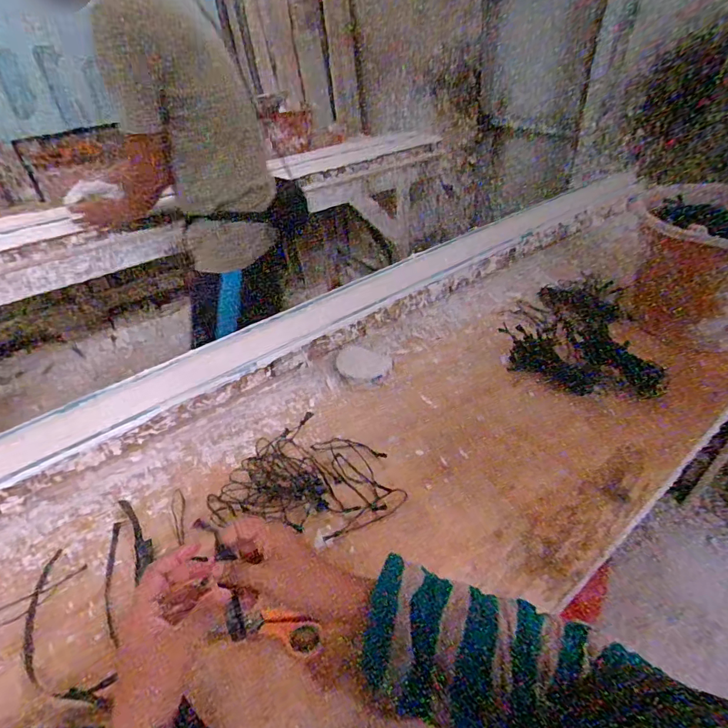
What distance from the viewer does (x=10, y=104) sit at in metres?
1.729

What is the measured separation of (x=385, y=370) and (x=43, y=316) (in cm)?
213.2

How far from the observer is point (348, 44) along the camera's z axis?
182.5 cm

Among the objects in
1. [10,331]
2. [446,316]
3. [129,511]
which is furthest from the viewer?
[10,331]

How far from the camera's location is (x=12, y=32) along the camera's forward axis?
1.632m

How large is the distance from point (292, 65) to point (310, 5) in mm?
226

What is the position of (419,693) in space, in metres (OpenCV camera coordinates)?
(0.047, 0.277, 0.373)

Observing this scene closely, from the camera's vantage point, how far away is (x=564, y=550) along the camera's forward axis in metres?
0.481

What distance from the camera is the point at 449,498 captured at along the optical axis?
0.532 m

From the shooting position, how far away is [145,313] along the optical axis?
7.548 feet

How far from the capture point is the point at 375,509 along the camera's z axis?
525 mm

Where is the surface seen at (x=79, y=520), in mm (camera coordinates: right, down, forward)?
(-343, 188, 534)

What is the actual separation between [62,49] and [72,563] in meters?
2.071

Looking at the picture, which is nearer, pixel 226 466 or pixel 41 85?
pixel 226 466

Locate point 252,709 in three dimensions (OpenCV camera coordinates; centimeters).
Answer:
(-9.4, 29.2, 37.5)

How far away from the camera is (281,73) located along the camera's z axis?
1.996 metres

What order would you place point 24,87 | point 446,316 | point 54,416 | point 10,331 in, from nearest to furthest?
point 54,416, point 446,316, point 24,87, point 10,331

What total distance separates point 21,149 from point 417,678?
2352 mm

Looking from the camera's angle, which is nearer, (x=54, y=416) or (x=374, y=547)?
(x=374, y=547)

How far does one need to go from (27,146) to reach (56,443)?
6.087ft

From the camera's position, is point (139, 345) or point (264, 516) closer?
point (264, 516)

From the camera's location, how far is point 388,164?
170.5cm

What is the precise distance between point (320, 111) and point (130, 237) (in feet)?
3.743
